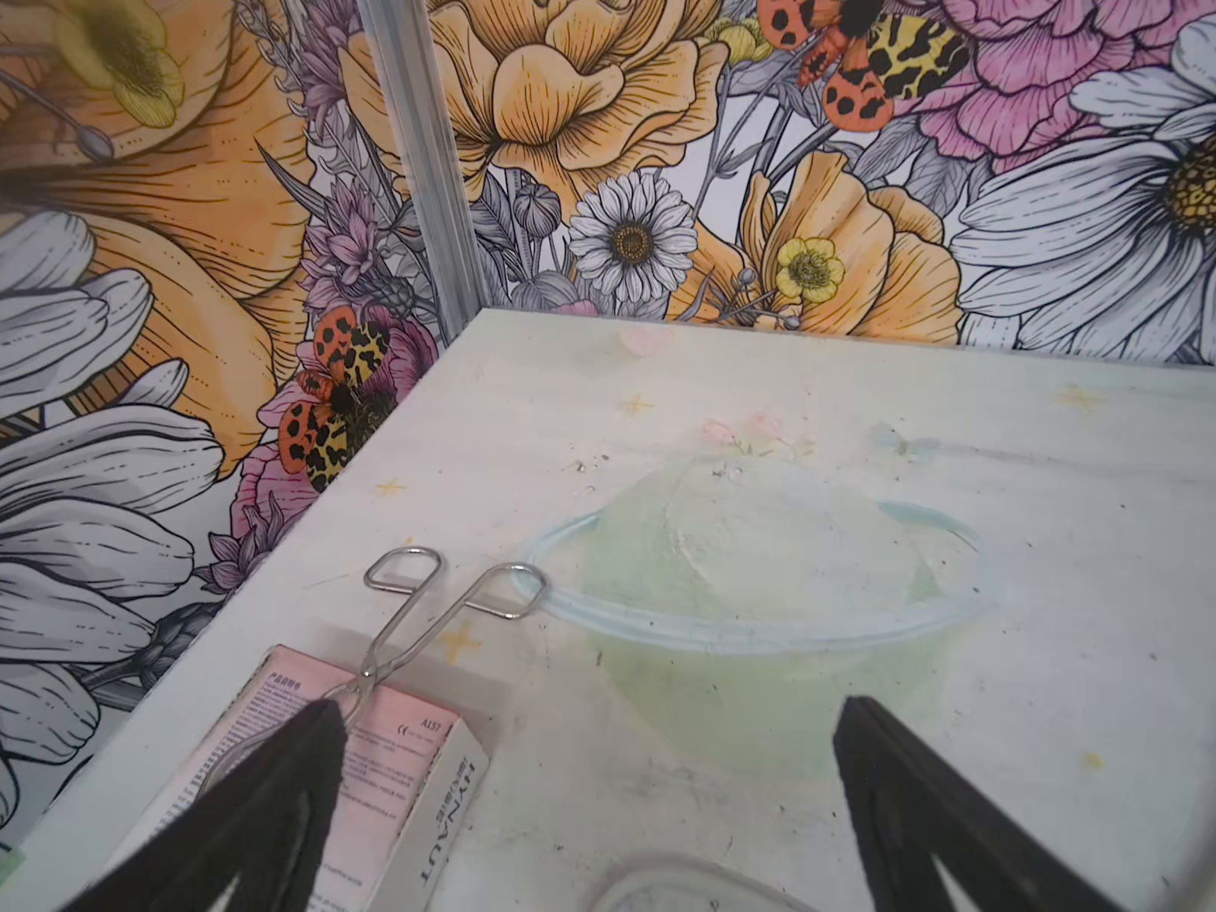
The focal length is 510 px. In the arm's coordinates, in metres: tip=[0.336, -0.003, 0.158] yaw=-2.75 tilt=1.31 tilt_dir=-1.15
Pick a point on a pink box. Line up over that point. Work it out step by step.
Pink box: pixel (388, 758)
Where the gripper would land: (632, 899)
Error right in the picture ≈ -0.093 m
Error up in the picture ≈ 0.035 m
Picture right, in the arm's axes = (cos(yaw), sin(yaw)) = (cos(-2.75), sin(-2.75)) = (-0.924, -0.382)
Picture up, in the arm's axes = (-sin(yaw), cos(yaw)) = (0.382, -0.924)
Move = error right × picture right + error up × picture up = -0.093 × (-0.924, -0.382) + 0.035 × (0.382, -0.924) = (0.099, 0.003) m
Goal = tip + move = (0.336, -0.003) + (0.099, 0.003) = (0.435, 0.000) m
Distance to move = √(0.099² + 0.003²) = 0.099 m
Lined up to begin with (within 0.02 m)? 0.099 ≥ 0.02, so no
